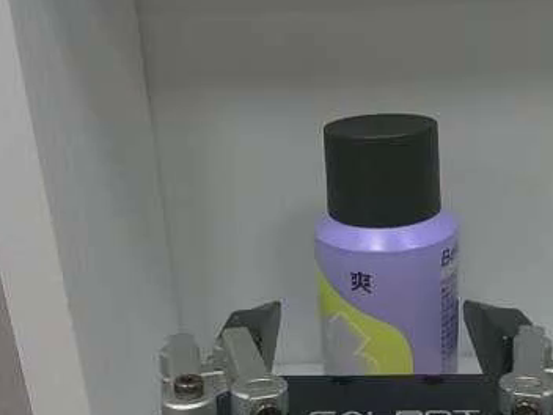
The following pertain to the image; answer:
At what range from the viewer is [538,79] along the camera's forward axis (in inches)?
8.87

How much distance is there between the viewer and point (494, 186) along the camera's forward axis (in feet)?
0.790

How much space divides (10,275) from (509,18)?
18.4cm

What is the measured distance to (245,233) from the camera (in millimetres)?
256

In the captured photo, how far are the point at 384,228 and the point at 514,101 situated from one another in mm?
95

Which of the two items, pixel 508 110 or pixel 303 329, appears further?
pixel 303 329

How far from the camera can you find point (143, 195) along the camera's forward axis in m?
0.227

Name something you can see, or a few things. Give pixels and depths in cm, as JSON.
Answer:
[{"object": "black cap", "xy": [382, 173], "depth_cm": 16.8}]

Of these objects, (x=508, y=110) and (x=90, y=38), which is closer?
(x=90, y=38)

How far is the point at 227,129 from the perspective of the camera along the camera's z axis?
9.53 inches

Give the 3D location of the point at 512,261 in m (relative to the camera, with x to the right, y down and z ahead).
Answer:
(0.099, 0.023, 0.250)

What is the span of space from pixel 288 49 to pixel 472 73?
0.070 metres

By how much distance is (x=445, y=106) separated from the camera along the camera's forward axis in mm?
232

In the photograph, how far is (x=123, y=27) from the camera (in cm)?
21.0

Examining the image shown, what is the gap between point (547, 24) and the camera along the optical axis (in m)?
0.218

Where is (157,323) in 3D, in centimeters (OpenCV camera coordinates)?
(-4.3, 4.2, 23.6)

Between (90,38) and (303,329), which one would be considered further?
(303,329)

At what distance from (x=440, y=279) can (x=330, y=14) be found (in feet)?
0.352
